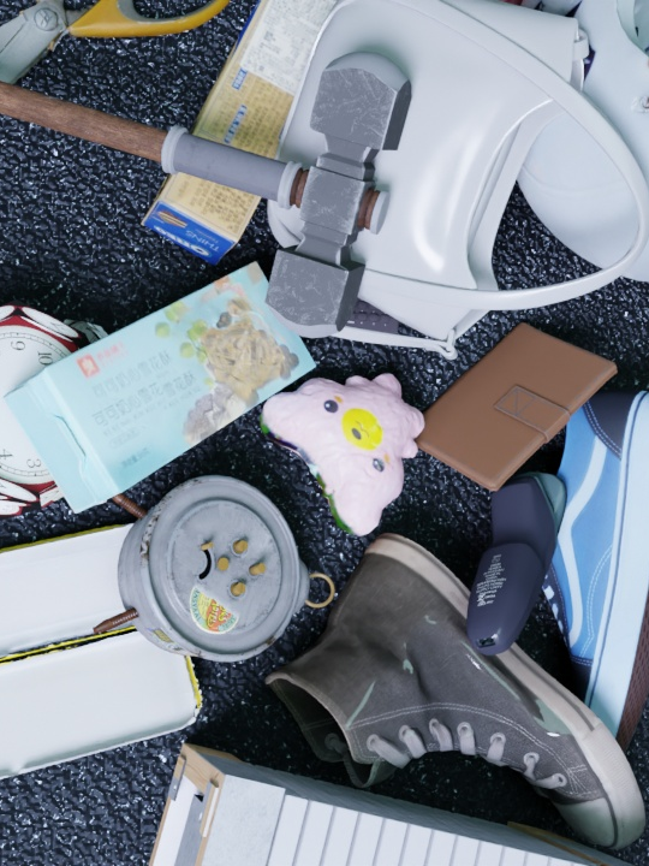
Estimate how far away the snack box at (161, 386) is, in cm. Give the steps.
Edges: (39, 457), (279, 317)
True span parallel to the image plane ≈ 15.7 cm
Span in the image = √((279 − 39)² + (457 − 317)²) = 278 px
Focal length ≈ 1100 px
Distance from the camera = focal length × true span / span in the image = 1100 × 15.7 / 278 = 62.1 cm
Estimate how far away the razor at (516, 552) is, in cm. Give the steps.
Edges: (535, 472), (492, 655)
True span parallel to the image plane ≈ 11.0 cm
Span in the image = √((535 − 492)² + (655 − 472)²) = 188 px
Distance from the camera = focal length × true span / span in the image = 1100 × 11.0 / 188 = 64.4 cm
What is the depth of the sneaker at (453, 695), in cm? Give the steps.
Edges: (359, 563), (635, 841)
True span parallel to the image plane ≈ 23.1 cm
Span in the image = √((635 − 359)² + (841 − 563)²) = 392 px
Distance from the camera = focal length × true span / span in the image = 1100 × 23.1 / 392 = 64.8 cm
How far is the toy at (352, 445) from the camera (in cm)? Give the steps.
Edges: (274, 394), (379, 525)
True span parallel to the image plane ≈ 10.4 cm
Span in the image = √((379 − 274)² + (525 − 394)²) = 168 px
Distance from the camera = focal length × true span / span in the image = 1100 × 10.4 / 168 = 68.1 cm
